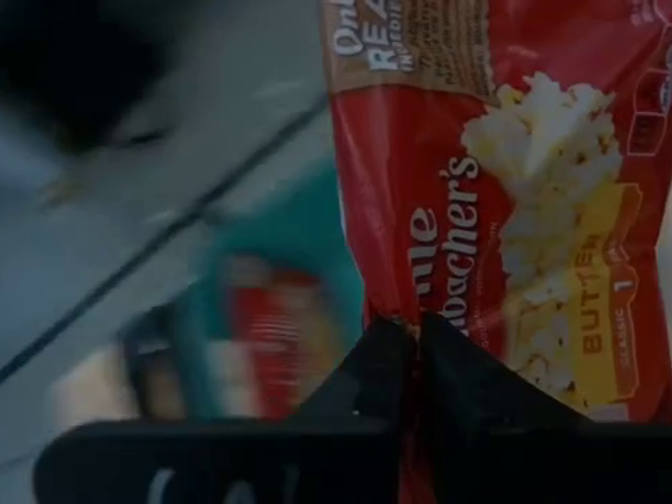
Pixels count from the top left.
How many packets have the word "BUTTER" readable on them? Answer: One
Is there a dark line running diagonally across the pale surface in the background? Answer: Yes, there is.
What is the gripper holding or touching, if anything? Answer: The gripper is holding a red packet of butter popcorn.
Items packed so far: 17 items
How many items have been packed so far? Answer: 17 items
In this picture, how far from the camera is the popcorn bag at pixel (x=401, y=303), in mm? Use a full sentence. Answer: The z-distance from the camera to the popcorn bag at pixel (x=401, y=303) is 99 mm.
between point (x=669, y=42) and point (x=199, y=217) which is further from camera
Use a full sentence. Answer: Out of point (x=669, y=42) and point (x=199, y=217), the one further from the camera is point (x=199, y=217).
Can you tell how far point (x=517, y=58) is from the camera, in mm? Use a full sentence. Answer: The camera is separated from point (x=517, y=58) by 117 mm.
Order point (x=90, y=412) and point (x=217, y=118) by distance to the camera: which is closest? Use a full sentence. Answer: Comparing point (x=90, y=412) with point (x=217, y=118), the nearer to the camera is point (x=90, y=412).
